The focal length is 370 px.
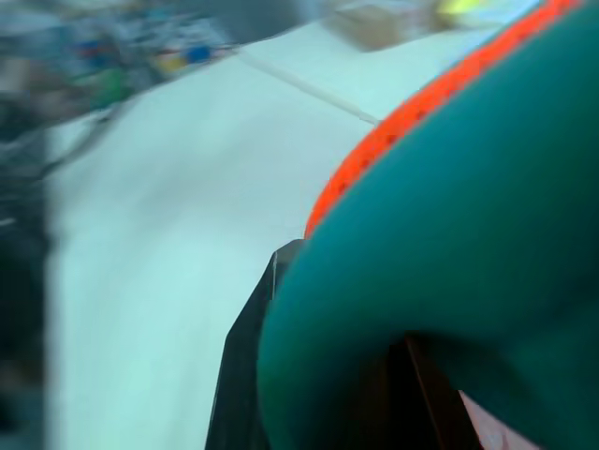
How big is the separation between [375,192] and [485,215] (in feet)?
0.061

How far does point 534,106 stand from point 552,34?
0.012m

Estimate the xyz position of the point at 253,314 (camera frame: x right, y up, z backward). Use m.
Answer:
(-0.007, -0.016, -0.066)

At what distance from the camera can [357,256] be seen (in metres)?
0.061

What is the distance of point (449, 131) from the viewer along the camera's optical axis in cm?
5.7

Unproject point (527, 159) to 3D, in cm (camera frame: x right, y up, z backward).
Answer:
(3.6, 1.0, -5.7)

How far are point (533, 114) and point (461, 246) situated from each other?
0.90 inches

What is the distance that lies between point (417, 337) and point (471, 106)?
0.136ft

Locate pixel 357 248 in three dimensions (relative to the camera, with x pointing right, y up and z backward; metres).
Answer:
(0.010, -0.004, -0.061)

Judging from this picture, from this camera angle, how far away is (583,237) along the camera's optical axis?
0.064 m

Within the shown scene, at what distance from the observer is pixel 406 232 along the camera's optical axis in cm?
6.0

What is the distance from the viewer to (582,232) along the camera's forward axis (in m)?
0.063

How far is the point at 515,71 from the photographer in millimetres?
57

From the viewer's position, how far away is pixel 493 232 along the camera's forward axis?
0.061 meters

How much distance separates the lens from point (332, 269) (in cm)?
6.2

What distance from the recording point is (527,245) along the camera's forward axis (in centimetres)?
6.4

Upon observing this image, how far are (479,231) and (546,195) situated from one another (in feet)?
0.039
